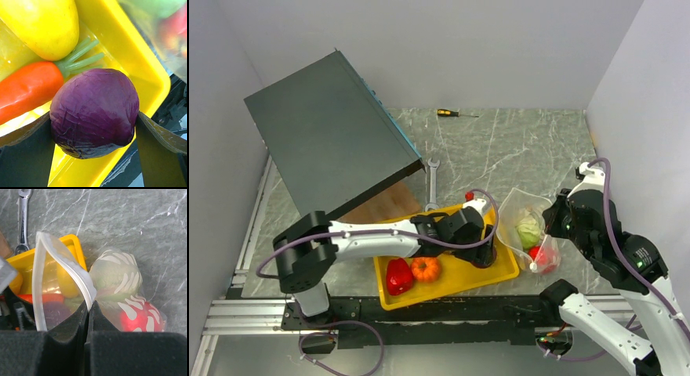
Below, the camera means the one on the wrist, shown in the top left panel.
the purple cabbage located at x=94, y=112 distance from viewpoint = 4.2 inches
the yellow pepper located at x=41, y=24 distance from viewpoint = 5.3 inches
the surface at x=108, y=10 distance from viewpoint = 5.8 inches
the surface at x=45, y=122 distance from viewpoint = 4.4 inches
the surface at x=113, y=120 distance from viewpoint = 4.2 inches
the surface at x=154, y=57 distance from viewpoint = 7.1 inches
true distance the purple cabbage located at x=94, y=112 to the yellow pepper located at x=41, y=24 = 3.3 inches
